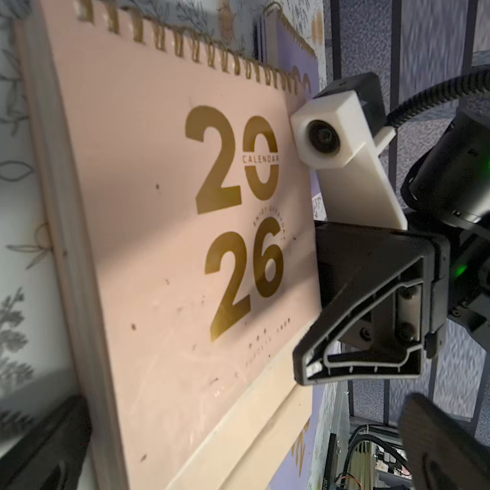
Your fingertips get to the peach calendar at pixel 156,387 if you move the hand 26mm left, 3mm up and 4mm forward.
